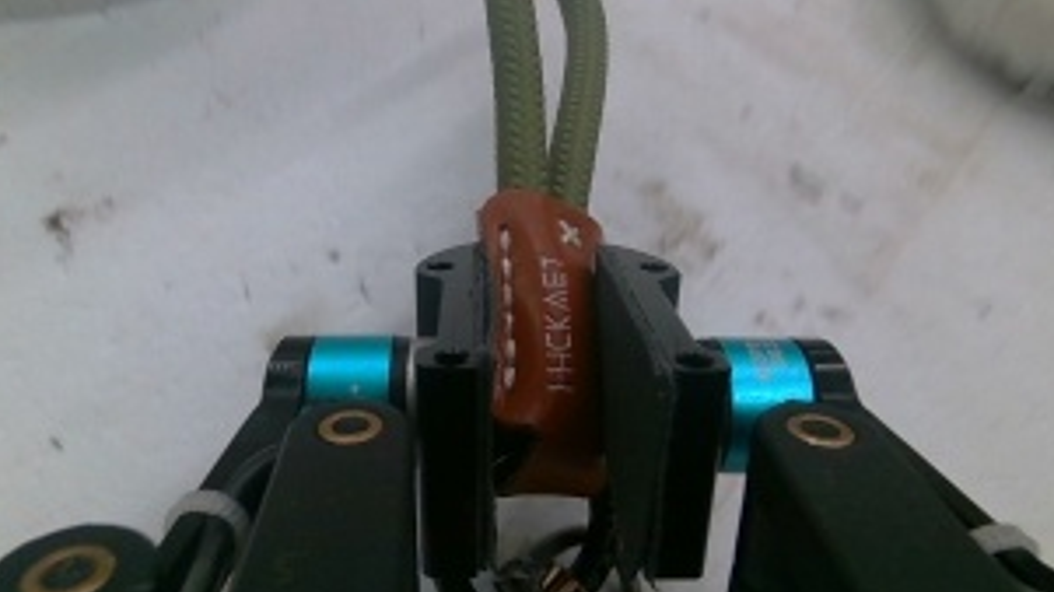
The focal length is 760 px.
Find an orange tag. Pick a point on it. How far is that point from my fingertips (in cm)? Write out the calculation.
Where the fingertips would meet: at (538, 355), depth ≈ 11.4 cm
Orange tag: at (541, 236), depth ≈ 10.7 cm
Ahead = object depth - fingertip depth = 10.7 - 11.4 = -0.7 cm
Right of the fingertips ≈ 0.0 cm
Down from the fingertips ≈ -1.7 cm
Total distance = sqrt(ahead^2 + right^2 + down^2) = sqrt((-0.7)^2 + 0.0^2 + (-1.7)^2) = 1.8 cm
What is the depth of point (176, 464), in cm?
12.0
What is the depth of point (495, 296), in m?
0.102
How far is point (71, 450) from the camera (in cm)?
12.0
